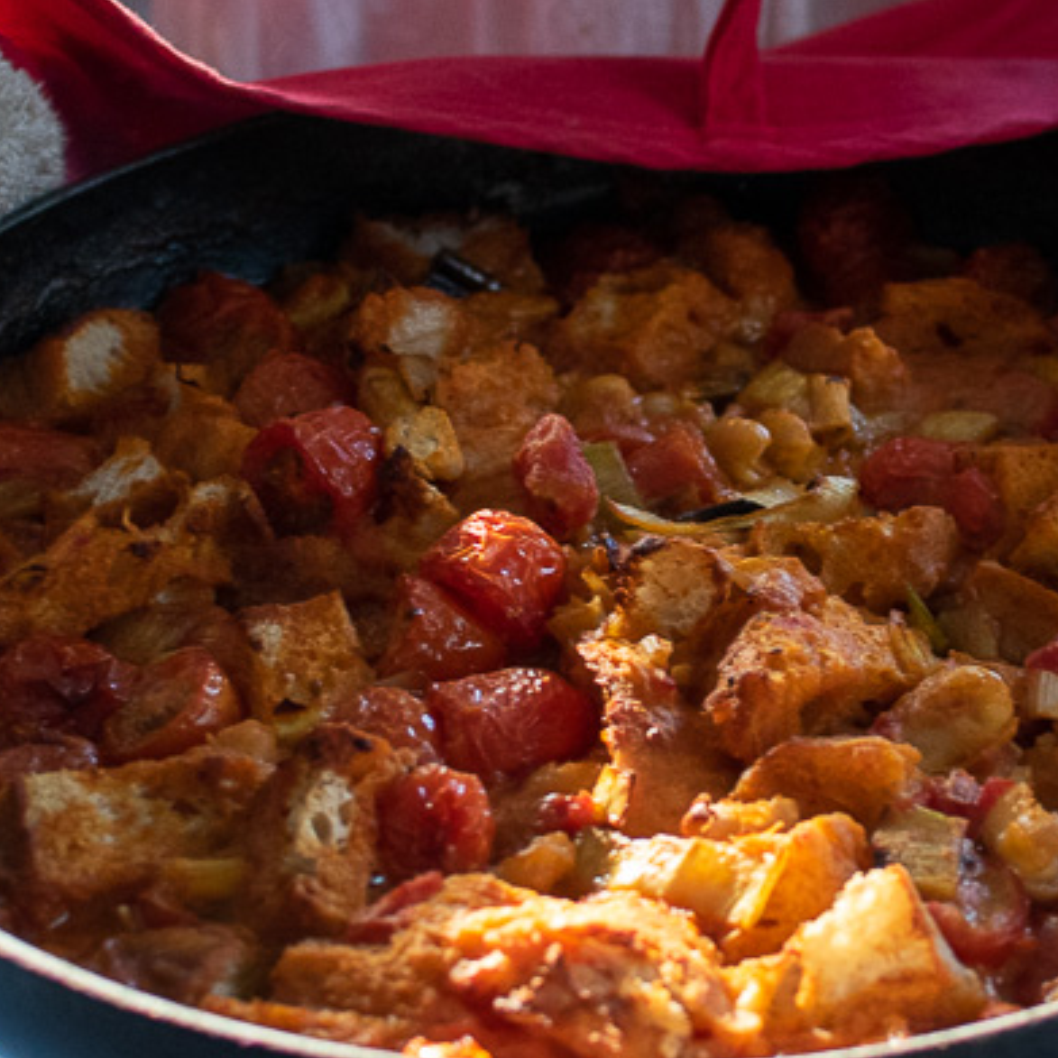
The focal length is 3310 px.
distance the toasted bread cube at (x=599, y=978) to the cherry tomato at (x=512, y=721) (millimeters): 66
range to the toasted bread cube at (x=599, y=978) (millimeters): 502
